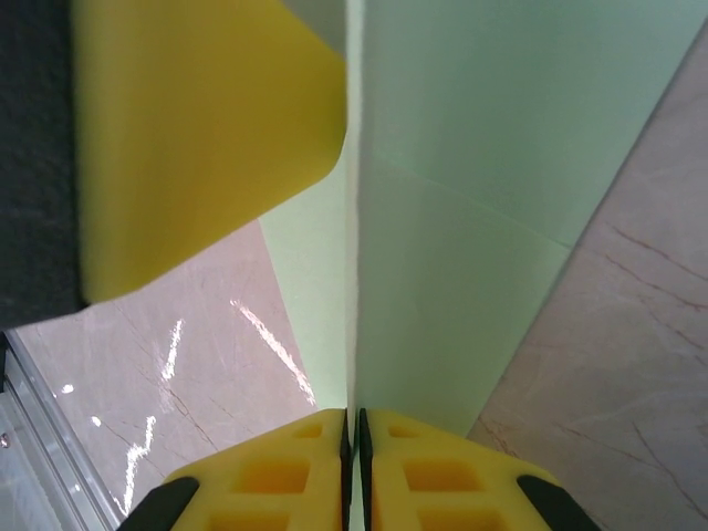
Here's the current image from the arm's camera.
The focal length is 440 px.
- Give the two-axis move, ignoring depth, that centers the gripper on the paper located at 476,166. (Unit: inches) Digits only. Use signs: + is left and down.
= -0.8, -2.2
- What's the along-axis gap between the gripper tips and the paper located at 476,166, in inches? Digits only.
= 0.3
